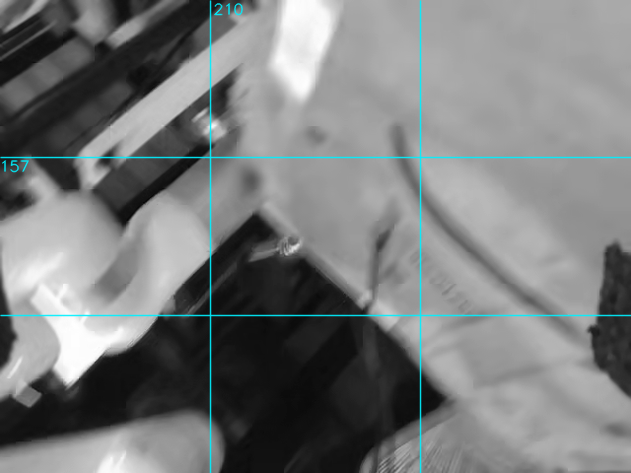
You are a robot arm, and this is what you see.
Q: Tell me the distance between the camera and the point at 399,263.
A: 60.8 centimetres
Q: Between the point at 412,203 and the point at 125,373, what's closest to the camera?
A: the point at 412,203
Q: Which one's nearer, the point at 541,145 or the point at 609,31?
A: the point at 609,31
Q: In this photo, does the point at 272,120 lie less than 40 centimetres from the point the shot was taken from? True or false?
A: false
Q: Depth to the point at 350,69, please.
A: 44.7 centimetres
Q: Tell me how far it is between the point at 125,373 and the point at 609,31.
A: 243.5 centimetres
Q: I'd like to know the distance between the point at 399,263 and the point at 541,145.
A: 25.7 centimetres
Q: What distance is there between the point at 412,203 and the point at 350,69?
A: 13.1 centimetres
